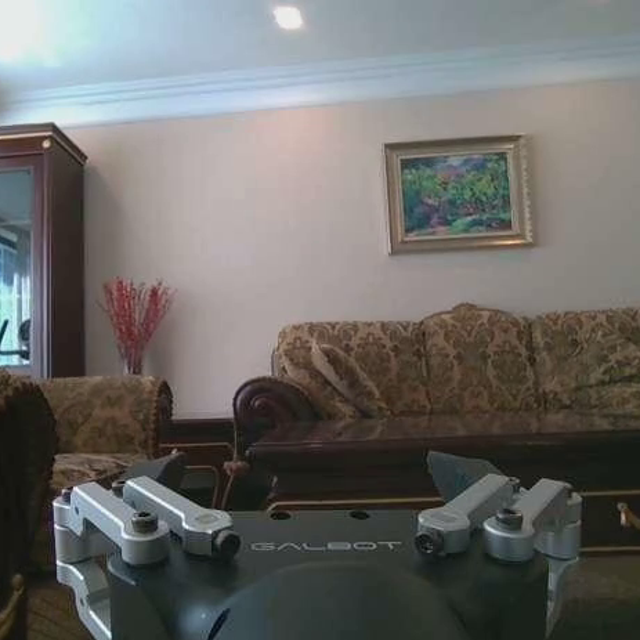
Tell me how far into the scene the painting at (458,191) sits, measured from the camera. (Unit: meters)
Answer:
2.932 m
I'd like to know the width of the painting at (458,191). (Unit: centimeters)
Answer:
75.2 cm
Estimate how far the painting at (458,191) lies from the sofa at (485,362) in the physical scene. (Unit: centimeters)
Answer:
99.0 cm
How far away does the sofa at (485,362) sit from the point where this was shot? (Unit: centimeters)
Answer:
254.4 cm
